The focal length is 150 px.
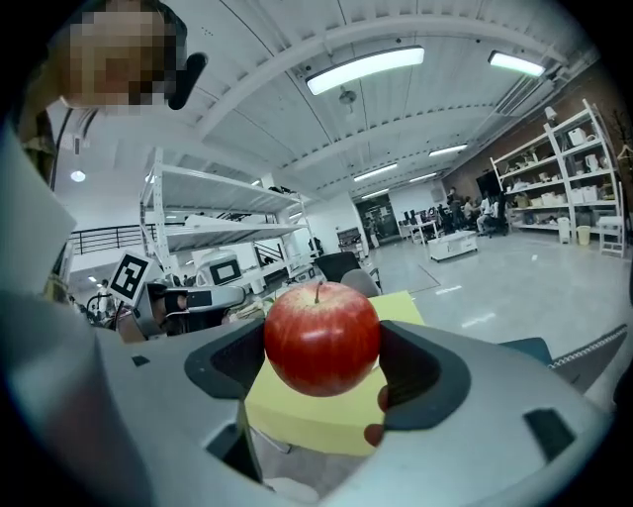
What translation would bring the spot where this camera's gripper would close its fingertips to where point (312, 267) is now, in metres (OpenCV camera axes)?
(-0.129, 0.237, 2.257)

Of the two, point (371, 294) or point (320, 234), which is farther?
point (320, 234)

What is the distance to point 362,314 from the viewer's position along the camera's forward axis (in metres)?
0.075

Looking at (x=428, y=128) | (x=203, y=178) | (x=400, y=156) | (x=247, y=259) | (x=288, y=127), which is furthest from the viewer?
(x=247, y=259)

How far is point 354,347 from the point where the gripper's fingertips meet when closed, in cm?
4.9

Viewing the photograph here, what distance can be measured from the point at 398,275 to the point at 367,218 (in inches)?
115.29

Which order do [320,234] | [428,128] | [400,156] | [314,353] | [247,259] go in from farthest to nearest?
1. [320,234]
2. [247,259]
3. [400,156]
4. [428,128]
5. [314,353]

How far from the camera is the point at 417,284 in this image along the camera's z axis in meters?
2.201

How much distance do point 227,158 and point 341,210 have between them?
398.1cm

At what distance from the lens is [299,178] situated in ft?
12.513

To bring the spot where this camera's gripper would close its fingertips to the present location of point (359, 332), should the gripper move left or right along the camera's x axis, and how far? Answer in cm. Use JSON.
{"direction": "right", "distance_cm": 2.6}

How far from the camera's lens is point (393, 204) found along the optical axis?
4.824 metres

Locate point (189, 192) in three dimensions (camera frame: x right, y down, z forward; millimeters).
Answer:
(-1139, -496, 1005)

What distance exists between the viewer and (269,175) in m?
2.598

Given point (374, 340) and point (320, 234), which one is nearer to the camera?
point (374, 340)

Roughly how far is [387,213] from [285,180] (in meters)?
3.681

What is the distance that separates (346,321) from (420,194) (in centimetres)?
597.9

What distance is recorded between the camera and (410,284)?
2303 millimetres

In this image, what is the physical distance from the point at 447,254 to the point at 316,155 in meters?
3.394

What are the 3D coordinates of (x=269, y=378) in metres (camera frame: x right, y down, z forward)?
(-0.160, 0.403, 0.368)

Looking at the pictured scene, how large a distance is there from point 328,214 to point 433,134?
13.158ft

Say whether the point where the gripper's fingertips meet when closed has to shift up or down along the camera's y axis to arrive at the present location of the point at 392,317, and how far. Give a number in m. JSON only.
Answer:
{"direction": "down", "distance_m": 0.210}

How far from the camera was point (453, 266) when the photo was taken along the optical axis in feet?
7.230

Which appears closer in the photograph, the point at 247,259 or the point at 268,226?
the point at 268,226

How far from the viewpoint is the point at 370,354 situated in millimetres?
68

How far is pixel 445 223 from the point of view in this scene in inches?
157.01

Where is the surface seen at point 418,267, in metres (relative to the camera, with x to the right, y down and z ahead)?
(2.072, 0.383, 2.814)
